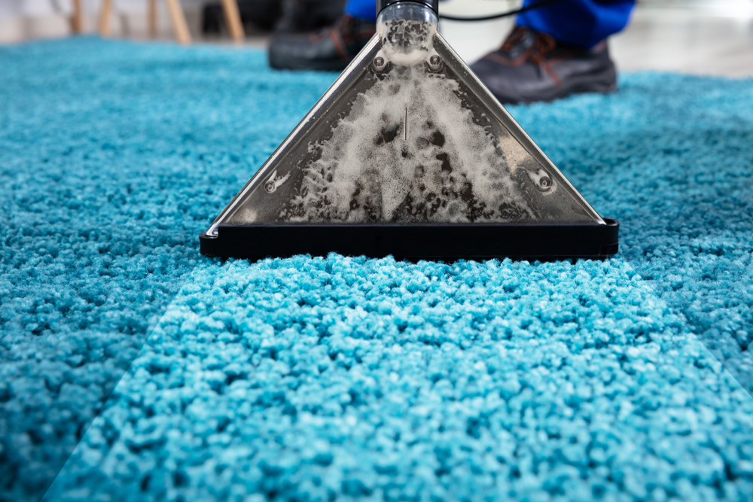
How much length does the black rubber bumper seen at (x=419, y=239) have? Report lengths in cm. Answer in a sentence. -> The estimate for the length of the black rubber bumper seen at (x=419, y=239) is 28.5 centimetres.
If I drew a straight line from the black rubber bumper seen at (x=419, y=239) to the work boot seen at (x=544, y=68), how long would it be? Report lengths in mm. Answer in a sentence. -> distance from the black rubber bumper seen at (x=419, y=239) to the work boot seen at (x=544, y=68) is roughly 609 millimetres
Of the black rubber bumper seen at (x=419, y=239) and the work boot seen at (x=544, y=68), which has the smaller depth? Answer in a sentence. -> Out of the black rubber bumper seen at (x=419, y=239) and the work boot seen at (x=544, y=68), closest to the camera is the black rubber bumper.
